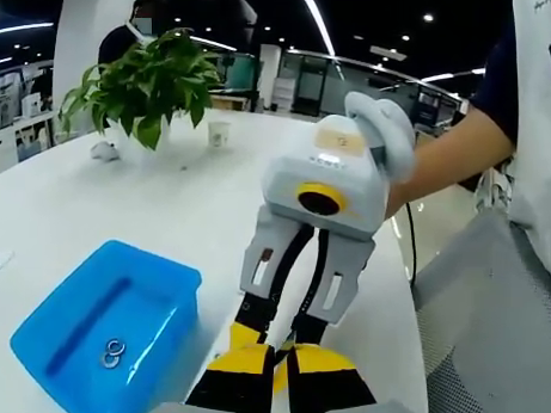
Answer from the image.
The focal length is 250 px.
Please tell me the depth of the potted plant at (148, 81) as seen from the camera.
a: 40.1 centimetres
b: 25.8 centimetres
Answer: a: 40.1 centimetres
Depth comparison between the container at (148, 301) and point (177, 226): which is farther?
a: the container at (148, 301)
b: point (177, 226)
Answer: b: point (177, 226)
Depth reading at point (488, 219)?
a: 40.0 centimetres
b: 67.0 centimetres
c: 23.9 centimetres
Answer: c: 23.9 centimetres
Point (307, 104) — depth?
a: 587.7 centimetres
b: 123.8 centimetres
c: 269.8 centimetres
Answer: a: 587.7 centimetres
